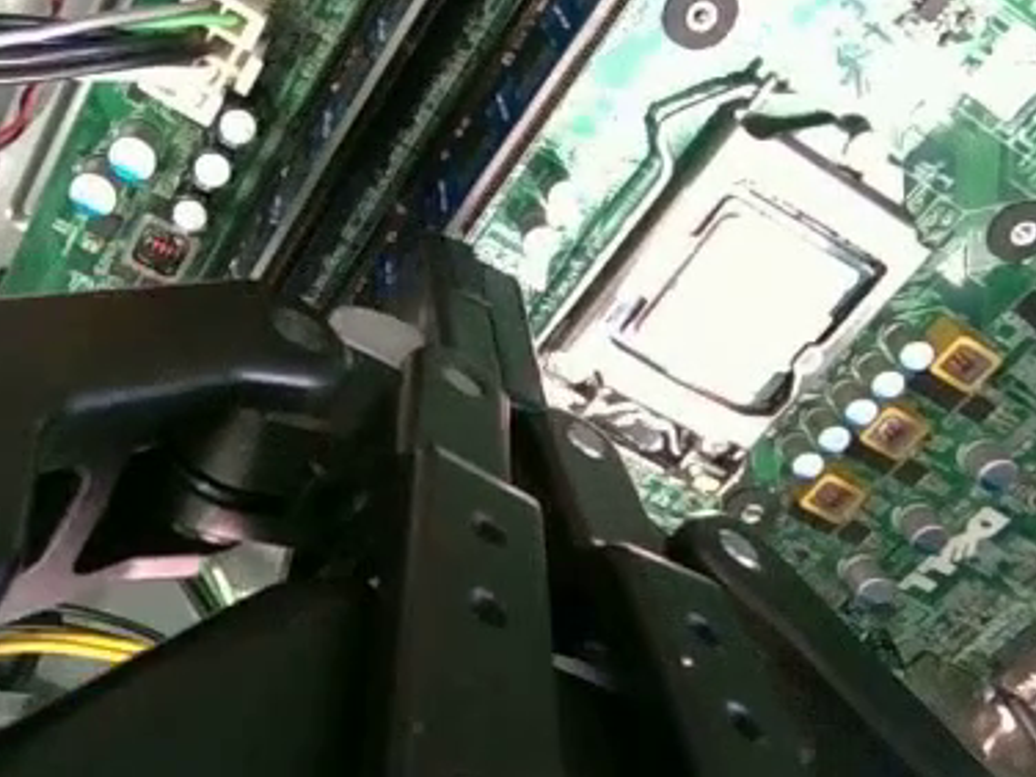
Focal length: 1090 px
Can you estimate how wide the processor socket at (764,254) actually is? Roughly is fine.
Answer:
roughly 6 centimeters
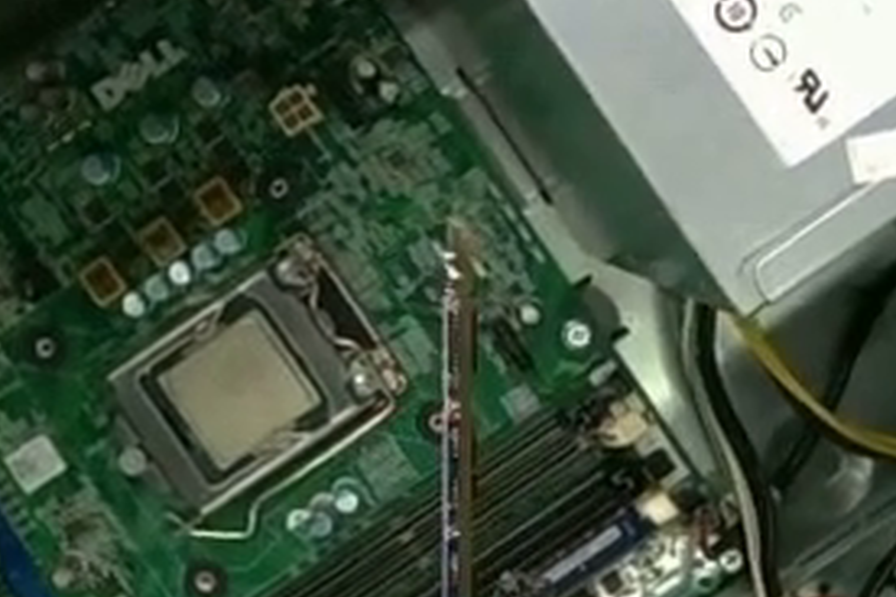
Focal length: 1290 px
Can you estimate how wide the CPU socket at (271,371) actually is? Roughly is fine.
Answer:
roughly 7 centimeters
